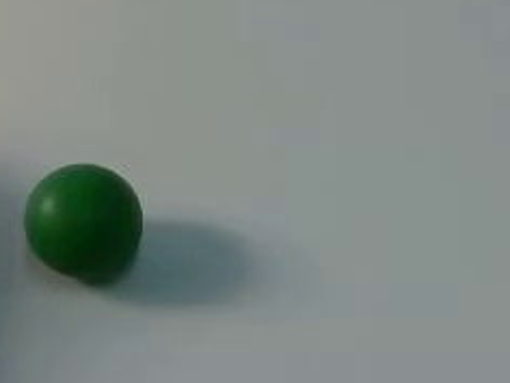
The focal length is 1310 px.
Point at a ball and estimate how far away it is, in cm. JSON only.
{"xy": [85, 219], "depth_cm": 47.5}
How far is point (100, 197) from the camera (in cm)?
47.9
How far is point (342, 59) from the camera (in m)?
0.576
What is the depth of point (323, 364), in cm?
46.9
